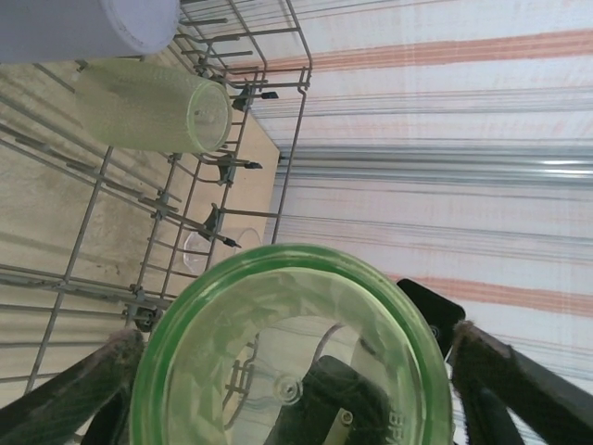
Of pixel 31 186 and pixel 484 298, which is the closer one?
pixel 31 186

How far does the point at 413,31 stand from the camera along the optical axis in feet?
1.53

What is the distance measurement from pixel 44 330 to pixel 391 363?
0.36 m

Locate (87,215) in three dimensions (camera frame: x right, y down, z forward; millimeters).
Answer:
(-203, -5, 354)

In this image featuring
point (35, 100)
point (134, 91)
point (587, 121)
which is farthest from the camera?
point (587, 121)

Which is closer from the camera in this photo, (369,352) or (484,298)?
(369,352)

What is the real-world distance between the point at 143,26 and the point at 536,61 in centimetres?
50.5

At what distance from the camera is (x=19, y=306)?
31.0 centimetres

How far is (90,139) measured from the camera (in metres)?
0.36

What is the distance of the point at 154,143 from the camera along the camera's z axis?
302mm

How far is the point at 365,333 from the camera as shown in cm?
9.8

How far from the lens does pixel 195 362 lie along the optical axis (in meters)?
0.09

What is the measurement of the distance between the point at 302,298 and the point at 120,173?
0.37 metres

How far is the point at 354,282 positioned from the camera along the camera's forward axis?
0.10 metres

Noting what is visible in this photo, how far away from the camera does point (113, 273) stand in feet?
1.33

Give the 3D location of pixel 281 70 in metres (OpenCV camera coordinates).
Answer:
(-0.019, -0.242, 0.585)

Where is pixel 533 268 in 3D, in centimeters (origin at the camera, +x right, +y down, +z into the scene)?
(44.3, 8.9, 65.8)

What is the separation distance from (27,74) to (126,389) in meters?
0.33

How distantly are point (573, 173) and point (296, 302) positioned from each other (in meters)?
0.77

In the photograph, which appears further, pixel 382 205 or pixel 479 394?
pixel 382 205

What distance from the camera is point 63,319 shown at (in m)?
0.35

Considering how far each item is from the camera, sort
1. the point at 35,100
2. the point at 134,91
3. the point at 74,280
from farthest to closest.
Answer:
1. the point at 74,280
2. the point at 35,100
3. the point at 134,91

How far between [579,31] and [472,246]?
38.9 centimetres
